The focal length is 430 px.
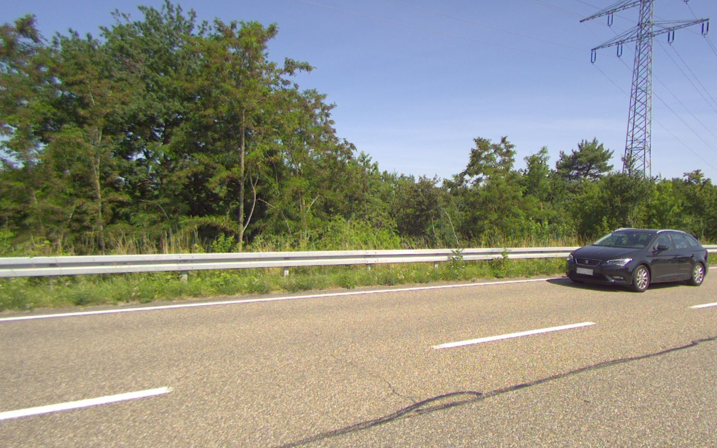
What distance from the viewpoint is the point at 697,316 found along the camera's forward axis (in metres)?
6.65

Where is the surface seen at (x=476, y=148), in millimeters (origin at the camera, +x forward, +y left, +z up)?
(21961, -6073, 3769)

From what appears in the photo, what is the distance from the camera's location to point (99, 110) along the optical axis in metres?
17.3

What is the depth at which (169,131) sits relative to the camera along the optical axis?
23075 mm

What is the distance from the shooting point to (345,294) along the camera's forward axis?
8.29 meters

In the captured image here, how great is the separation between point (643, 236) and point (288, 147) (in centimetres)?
1533

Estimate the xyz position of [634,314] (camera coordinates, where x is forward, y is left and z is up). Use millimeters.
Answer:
(6858, -4550, -1442)

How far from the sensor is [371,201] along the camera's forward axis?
27761 millimetres

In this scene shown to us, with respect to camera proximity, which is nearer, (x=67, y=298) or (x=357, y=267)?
(x=67, y=298)

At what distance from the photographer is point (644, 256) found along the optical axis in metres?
10.0

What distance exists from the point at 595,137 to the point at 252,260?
57098 millimetres

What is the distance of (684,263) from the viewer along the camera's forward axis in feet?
34.9

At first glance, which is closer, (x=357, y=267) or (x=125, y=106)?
(x=357, y=267)

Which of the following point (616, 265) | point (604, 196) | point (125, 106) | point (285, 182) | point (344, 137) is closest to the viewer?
point (616, 265)

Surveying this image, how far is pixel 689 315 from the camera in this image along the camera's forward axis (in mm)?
6717

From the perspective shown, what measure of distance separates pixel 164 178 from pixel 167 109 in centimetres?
288

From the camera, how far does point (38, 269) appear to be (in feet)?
24.4

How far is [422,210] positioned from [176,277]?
14622 millimetres

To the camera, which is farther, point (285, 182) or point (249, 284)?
point (285, 182)

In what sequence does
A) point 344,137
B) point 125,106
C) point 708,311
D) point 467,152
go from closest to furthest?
point 708,311, point 125,106, point 344,137, point 467,152

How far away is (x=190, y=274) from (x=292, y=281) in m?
1.96

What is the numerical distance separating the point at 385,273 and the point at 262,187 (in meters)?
13.5

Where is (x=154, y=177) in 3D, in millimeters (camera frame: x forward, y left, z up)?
(19837, 9003, 1992)
